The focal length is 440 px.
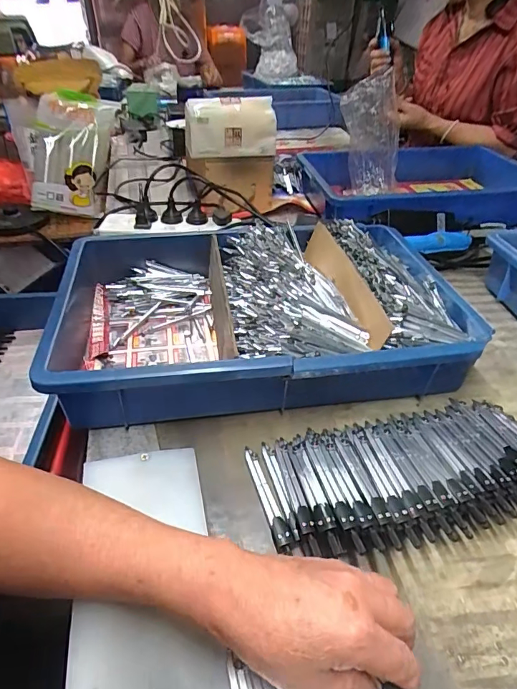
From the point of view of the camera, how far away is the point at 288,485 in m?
0.363

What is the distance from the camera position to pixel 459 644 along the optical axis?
11.27 inches

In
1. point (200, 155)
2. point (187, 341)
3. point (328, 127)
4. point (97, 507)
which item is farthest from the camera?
point (328, 127)

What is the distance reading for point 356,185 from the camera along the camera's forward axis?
0.855m

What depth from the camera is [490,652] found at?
28.3 centimetres

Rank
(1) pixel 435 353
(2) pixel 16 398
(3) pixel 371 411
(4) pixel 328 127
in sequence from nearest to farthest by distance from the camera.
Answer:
(1) pixel 435 353 → (3) pixel 371 411 → (2) pixel 16 398 → (4) pixel 328 127

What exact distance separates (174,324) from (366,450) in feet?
0.889

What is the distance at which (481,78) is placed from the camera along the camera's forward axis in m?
0.965

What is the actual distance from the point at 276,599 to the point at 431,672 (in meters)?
0.124

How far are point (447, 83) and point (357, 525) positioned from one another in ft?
3.597

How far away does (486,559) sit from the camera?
0.330 m

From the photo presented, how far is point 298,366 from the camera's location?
38.6cm

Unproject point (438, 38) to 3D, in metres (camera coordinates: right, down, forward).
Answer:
(0.422, -0.717, 1.033)

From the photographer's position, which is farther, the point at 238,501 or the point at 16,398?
the point at 16,398

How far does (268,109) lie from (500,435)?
0.599m

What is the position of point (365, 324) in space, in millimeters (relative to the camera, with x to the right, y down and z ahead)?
(109, -21, 451)

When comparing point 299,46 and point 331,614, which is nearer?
point 331,614

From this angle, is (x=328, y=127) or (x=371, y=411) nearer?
(x=371, y=411)

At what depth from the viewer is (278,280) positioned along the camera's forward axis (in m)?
0.473

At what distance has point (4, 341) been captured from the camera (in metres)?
0.741

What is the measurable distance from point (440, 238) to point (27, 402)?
666mm

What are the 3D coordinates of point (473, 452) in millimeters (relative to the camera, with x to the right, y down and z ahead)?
(185, 92, 378)

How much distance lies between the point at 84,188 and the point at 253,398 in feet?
2.436
